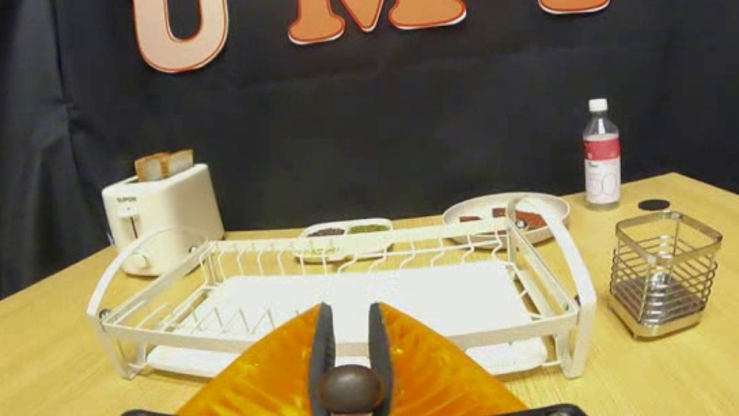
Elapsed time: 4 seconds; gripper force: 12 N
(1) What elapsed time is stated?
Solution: The stated elapsed time is 4 seconds.
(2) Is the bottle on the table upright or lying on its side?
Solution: The bottle is standing upright.
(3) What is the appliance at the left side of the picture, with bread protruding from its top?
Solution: A toaster
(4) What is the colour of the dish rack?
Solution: White
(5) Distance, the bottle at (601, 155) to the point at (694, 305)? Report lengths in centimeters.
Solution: 37.9
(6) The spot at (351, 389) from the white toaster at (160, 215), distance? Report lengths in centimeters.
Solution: 55.0
